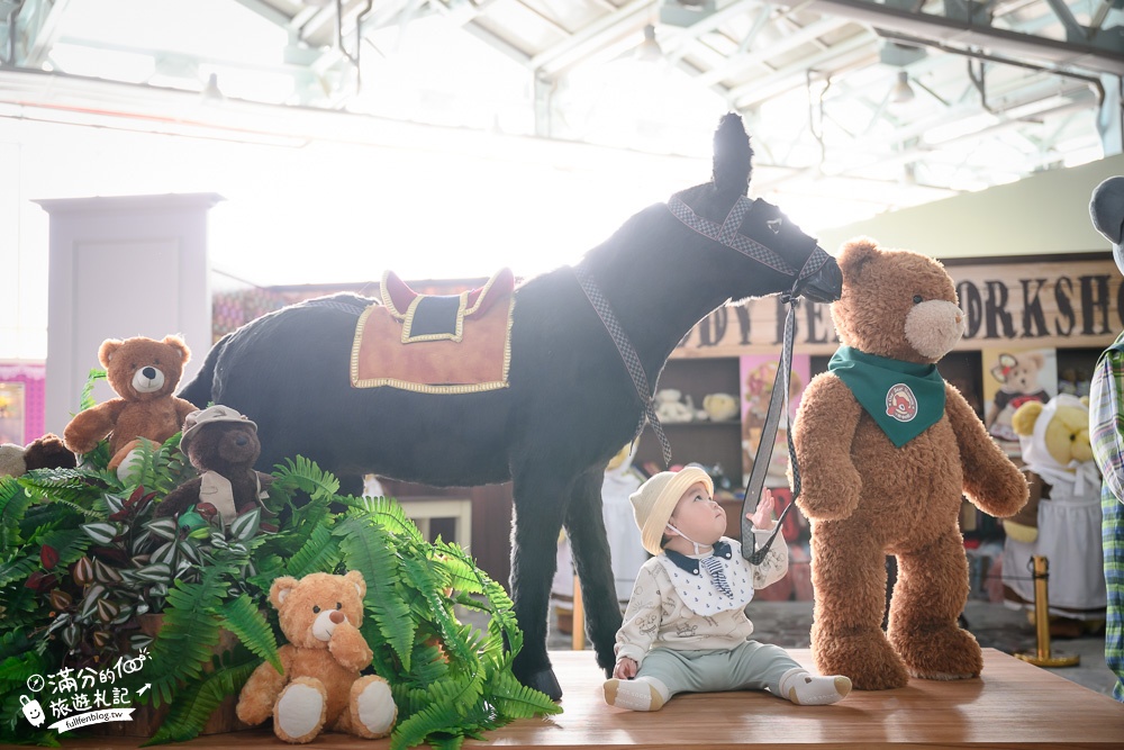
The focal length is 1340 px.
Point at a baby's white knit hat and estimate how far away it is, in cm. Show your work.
Location: (662, 502)
Opposite edges: (640, 538), (690, 467)
Apparent size = sqrt((690 - 640)^2 + (538 - 467)^2) = 87 px
True size ≈ 16.8 cm
Depth = focal length * true size / apparent size = 1340 * 16.8 / 87 = 258.8 cm
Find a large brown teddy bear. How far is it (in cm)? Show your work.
Location: (895, 478)
Opposite edges: (891, 252), (895, 687)
Apparent size = sqrt((895 - 891)^2 + (687 - 252)^2) = 435 px
True size ≈ 89.6 cm
Depth = focal length * true size / apparent size = 1340 * 89.6 / 435 = 276.0 cm
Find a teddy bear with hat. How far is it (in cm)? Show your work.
Location: (219, 466)
Opposite edges: (209, 516), (229, 407)
Apparent size = sqrt((229 - 209)^2 + (516 - 407)^2) = 111 px
True size ≈ 19.6 cm
Depth = focal length * true size / apparent size = 1340 * 19.6 / 111 = 236.6 cm
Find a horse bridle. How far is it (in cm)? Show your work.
Location: (785, 368)
Opposite edges: (677, 196), (758, 563)
Apparent size = sqrt((758 - 677)^2 + (563 - 196)^2) = 376 px
True size ≈ 71.8 cm
Depth = focal length * true size / apparent size = 1340 * 71.8 / 376 = 255.9 cm
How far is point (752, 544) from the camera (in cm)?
259.2
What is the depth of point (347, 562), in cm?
235.2
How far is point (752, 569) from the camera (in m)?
2.613
